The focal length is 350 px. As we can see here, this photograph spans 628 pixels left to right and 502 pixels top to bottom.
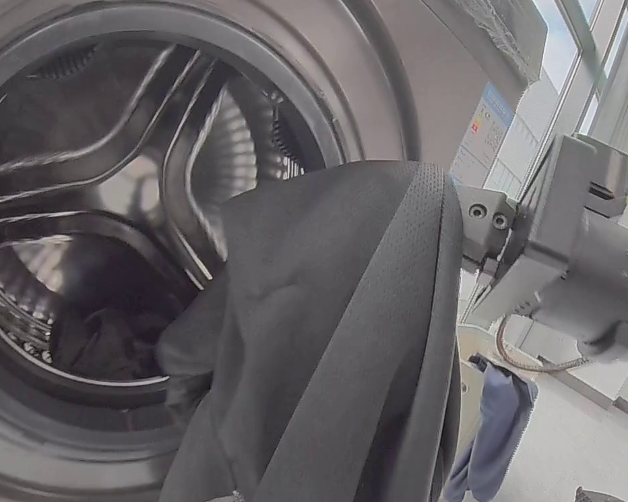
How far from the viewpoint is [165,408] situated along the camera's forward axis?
0.295 metres

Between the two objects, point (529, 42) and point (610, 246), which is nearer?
point (610, 246)

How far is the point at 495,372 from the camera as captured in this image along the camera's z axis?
21.02 inches

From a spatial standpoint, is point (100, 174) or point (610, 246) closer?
point (610, 246)

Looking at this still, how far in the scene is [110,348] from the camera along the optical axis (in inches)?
13.89

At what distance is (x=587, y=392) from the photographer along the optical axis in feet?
5.535

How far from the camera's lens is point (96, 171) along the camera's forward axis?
428mm

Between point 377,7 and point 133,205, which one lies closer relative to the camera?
point 377,7

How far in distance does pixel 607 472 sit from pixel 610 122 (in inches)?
77.67

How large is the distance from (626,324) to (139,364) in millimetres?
427

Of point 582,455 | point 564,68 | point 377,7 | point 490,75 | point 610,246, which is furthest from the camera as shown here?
point 564,68

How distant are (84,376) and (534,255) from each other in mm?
383

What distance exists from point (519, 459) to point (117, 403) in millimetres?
1164

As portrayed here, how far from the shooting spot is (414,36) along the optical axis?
0.257 m

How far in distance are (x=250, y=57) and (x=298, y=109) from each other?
47 mm

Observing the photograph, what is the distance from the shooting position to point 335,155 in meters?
0.267

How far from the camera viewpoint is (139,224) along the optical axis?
47.7 centimetres

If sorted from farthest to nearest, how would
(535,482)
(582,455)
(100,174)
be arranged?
(582,455) → (535,482) → (100,174)

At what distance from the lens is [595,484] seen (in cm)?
78.0

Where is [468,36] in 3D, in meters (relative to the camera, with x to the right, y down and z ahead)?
(0.125, -0.200, 0.277)

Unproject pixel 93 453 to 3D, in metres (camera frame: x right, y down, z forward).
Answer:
(-0.185, 0.147, 0.235)

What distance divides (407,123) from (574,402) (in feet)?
7.086

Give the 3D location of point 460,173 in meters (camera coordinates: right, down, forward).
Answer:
(0.143, -0.083, 0.334)
